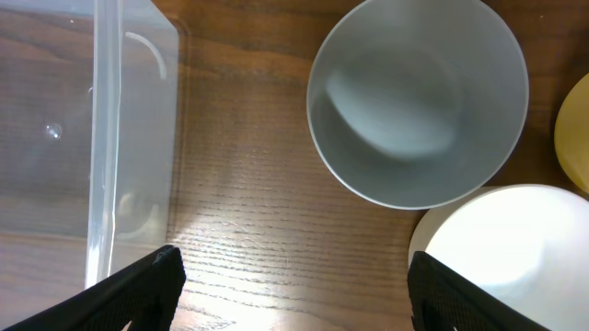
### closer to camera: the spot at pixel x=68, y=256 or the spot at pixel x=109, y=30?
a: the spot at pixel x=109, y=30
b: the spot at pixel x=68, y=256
a: the spot at pixel x=109, y=30

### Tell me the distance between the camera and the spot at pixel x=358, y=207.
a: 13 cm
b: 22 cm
b: 22 cm

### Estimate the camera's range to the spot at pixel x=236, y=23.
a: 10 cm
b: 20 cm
b: 20 cm

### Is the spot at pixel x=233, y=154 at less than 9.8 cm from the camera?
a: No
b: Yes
a: No

